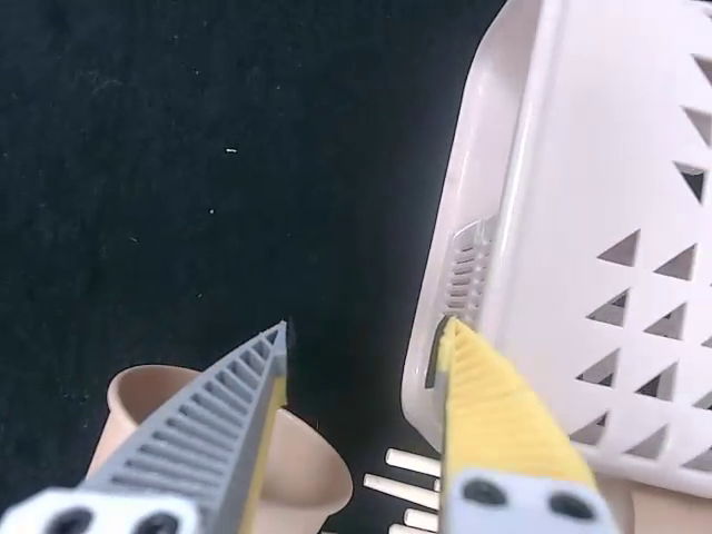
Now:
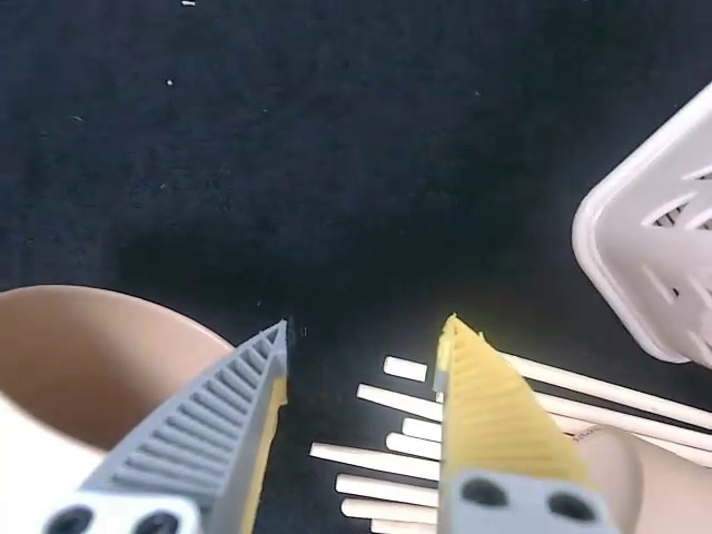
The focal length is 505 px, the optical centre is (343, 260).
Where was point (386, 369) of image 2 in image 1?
[388, 461]
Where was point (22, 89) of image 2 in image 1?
[90, 214]
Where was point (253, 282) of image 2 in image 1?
hidden
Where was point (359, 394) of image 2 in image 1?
[366, 483]
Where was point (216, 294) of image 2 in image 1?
hidden
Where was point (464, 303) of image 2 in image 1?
hidden
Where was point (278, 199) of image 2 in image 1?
[297, 307]
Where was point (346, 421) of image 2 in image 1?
[353, 509]
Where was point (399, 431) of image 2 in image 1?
[402, 522]
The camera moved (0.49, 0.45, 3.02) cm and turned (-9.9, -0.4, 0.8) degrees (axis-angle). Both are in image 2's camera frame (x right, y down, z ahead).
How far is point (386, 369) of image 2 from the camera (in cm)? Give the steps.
Match in image 1: (388, 461)
Lens distortion: small
Corrected for the turn = (388, 461) rotated by (9.9, 0.4, -0.8) degrees = (391, 365)
Parallax in x = 391 − 386 = 5 px, too small to triangulate
Estimated depth ≈ 16.7 cm
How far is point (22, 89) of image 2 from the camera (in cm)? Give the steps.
Match in image 1: (90, 214)
Lens distortion: small
Corrected for the turn = (90, 214) rotated by (9.9, 0.4, -0.8) degrees = (85, 128)
Parallax in x = 85 − 22 = 63 px
Pixels from centre = 85 − 343 = -258 px
Depth = (focal length × move right − pixels from centre × move ahead) / parallax = (505 × 0.49 − (-258) × 3.02) / 63 = (247.45 − (-779.16)) / 63 = 1026.61 / 63 = 16.3 cm
